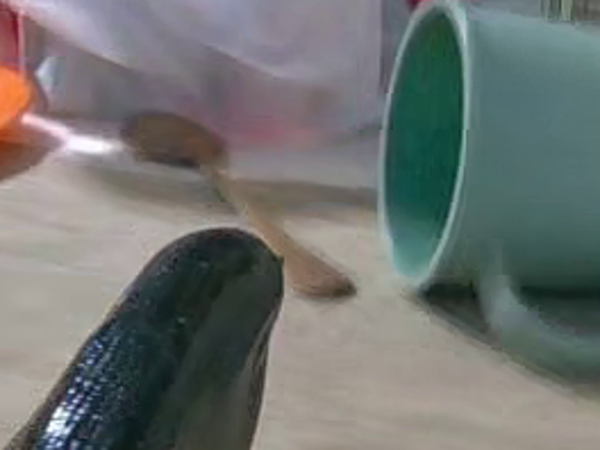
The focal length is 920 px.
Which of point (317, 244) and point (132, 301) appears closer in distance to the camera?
point (132, 301)

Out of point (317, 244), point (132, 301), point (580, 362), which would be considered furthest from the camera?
point (317, 244)

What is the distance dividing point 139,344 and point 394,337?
0.163 m

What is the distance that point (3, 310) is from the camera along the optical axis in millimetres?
234

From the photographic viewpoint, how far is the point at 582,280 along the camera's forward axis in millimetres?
244

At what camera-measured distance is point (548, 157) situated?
0.740ft

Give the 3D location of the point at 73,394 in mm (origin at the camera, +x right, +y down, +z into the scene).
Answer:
(-17, 13, 71)

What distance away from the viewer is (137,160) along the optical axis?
0.375m

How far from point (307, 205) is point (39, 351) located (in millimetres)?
140

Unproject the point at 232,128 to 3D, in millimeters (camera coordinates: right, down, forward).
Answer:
(-29, -43, 413)

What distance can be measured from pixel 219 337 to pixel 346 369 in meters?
0.133

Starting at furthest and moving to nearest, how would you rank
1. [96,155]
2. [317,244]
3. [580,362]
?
1. [96,155]
2. [317,244]
3. [580,362]

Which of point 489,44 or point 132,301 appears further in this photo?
point 489,44

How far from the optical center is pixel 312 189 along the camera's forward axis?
1.172 feet

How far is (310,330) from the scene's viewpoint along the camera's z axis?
234 millimetres

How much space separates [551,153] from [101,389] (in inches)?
6.92

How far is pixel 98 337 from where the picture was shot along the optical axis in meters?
0.079

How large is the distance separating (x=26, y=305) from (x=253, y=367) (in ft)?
0.508

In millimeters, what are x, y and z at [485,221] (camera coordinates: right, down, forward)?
(47, -1, 227)

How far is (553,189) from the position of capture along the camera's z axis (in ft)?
0.745

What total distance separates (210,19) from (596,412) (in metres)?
0.249

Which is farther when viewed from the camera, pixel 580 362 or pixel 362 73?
pixel 362 73

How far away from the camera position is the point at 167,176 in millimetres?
358
